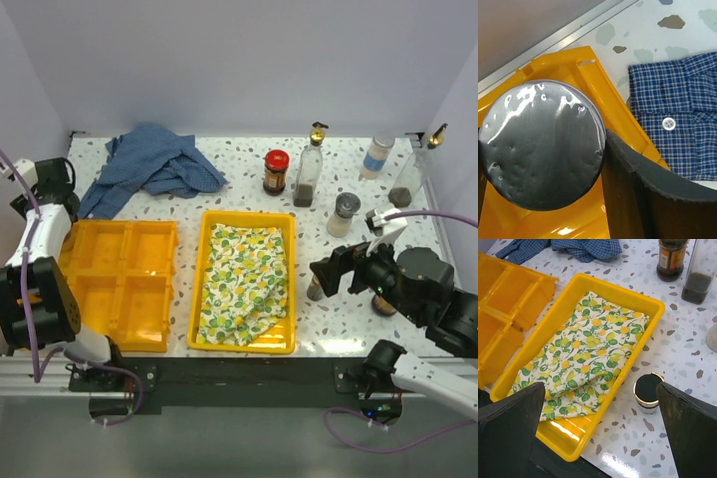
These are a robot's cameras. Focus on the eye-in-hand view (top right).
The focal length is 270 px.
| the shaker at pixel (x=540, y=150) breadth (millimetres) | 56 |
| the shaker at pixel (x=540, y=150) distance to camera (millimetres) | 115 |
